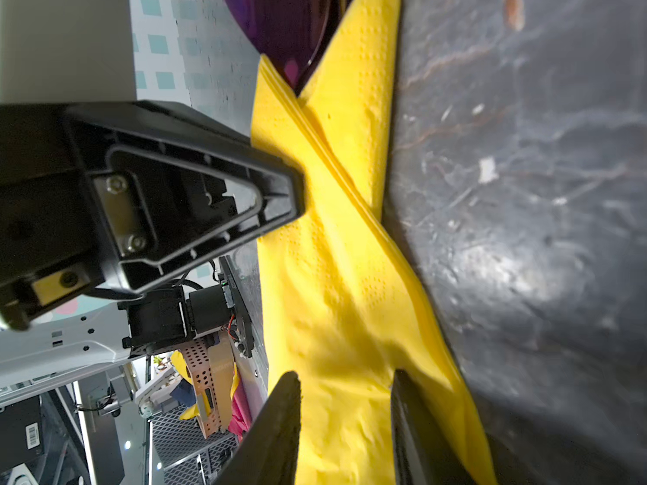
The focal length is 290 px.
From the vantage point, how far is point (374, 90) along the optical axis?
6.9cm

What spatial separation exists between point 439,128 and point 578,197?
0.097 feet

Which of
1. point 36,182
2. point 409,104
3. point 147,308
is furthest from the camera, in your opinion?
point 147,308

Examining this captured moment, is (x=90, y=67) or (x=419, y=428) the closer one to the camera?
(x=419, y=428)

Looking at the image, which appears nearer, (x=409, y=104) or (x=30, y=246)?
(x=409, y=104)

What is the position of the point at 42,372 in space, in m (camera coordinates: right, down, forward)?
(-0.311, 0.135, 0.355)

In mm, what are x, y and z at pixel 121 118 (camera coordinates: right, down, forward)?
(-65, -38, 97)

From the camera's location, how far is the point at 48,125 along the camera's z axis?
9.7 centimetres

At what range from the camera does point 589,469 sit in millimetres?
48

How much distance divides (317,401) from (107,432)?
1099mm

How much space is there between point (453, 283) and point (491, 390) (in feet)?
0.077

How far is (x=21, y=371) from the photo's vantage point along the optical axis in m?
0.347

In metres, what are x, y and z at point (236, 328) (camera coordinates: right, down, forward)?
(-0.144, 0.135, 0.511)

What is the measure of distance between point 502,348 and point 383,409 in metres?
0.051

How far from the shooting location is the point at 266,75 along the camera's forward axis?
3.61 inches

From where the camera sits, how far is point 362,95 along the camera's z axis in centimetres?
7.1

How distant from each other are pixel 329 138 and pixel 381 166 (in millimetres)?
18

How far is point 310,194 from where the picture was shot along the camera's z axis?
94 millimetres

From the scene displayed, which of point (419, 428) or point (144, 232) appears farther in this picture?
point (144, 232)

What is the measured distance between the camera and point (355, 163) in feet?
0.259

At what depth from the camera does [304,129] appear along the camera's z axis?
8.7cm

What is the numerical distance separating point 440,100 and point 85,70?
0.134m

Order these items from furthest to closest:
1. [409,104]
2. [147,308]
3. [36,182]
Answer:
1. [147,308]
2. [36,182]
3. [409,104]
